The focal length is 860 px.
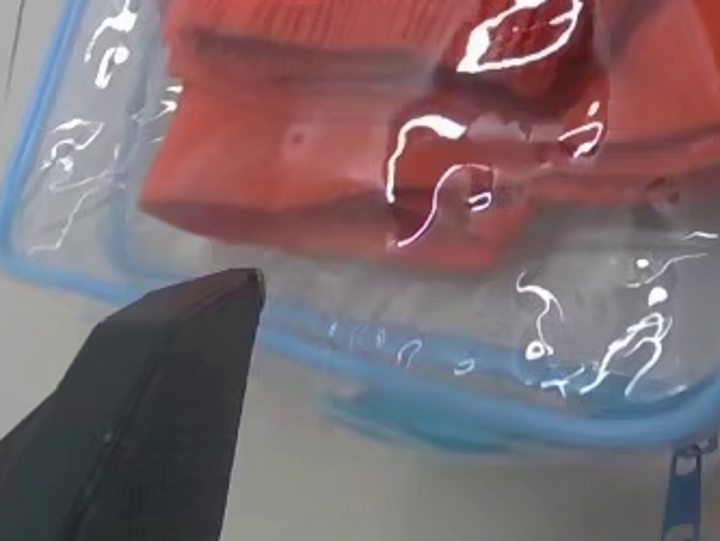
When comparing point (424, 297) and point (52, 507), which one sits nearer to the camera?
point (52, 507)

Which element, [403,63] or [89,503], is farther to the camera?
[403,63]

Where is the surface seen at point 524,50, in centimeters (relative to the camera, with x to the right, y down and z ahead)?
(2.4, -3.2, 12.3)

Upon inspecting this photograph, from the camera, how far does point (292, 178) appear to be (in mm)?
145

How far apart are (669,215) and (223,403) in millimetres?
63

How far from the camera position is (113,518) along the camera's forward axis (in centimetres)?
6.5

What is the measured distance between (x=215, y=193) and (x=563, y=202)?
0.062 meters

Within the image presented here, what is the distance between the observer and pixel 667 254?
11.3 centimetres

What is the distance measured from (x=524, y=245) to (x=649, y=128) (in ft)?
0.090

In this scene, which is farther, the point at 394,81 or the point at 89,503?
the point at 394,81

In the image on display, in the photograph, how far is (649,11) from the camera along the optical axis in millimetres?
112

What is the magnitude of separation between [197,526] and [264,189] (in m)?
0.077

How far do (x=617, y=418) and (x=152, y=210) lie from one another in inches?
3.62

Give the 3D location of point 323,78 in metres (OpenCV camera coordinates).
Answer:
(-0.006, -0.032, 0.141)

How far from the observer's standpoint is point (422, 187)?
133 millimetres

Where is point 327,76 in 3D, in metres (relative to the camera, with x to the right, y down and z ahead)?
(-0.005, -0.032, 0.141)

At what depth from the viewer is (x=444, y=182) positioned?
0.431 ft

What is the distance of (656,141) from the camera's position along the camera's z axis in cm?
10.9

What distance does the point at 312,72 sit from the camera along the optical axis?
0.466 ft

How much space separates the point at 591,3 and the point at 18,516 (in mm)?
96

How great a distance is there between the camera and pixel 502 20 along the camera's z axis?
0.409 feet
